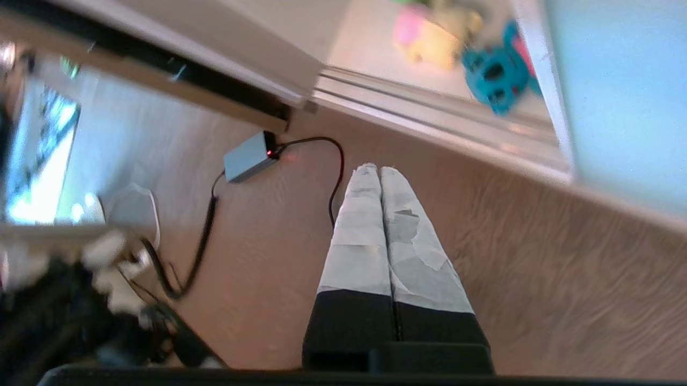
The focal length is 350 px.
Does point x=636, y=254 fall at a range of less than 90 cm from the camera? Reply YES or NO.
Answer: YES
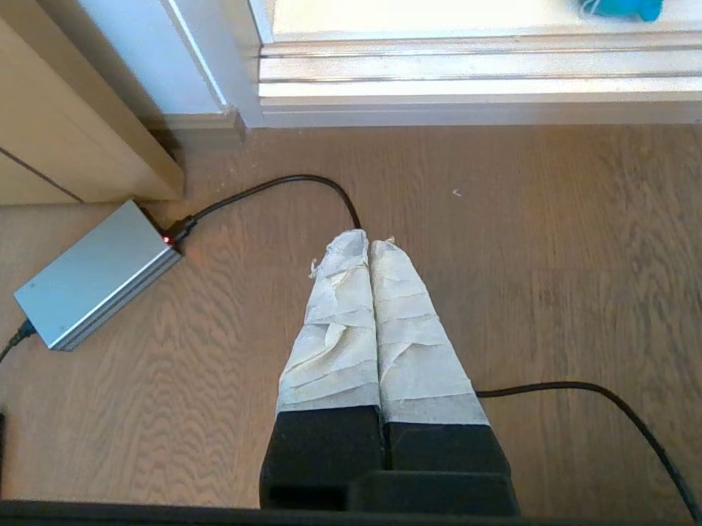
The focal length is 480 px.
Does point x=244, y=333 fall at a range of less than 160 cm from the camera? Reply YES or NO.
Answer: YES
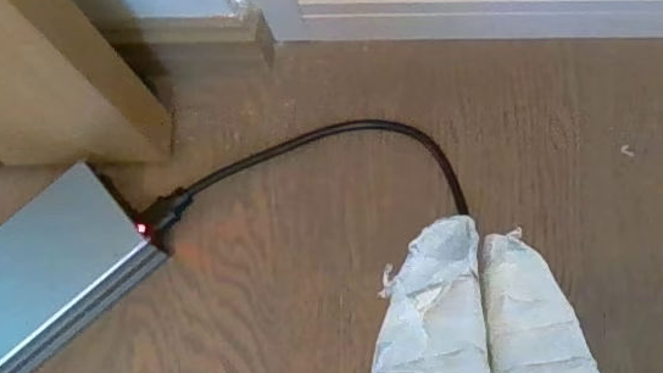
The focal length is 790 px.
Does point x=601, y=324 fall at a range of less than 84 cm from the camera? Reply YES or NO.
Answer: YES
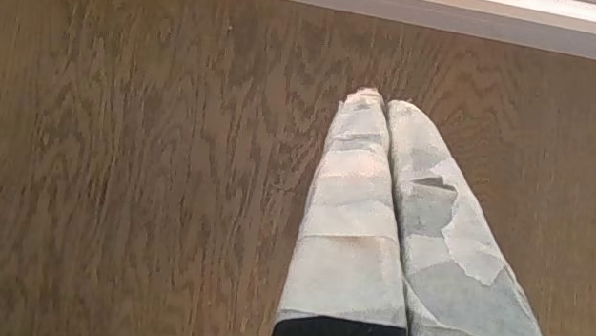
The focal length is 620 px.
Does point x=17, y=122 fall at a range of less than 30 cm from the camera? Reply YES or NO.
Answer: NO
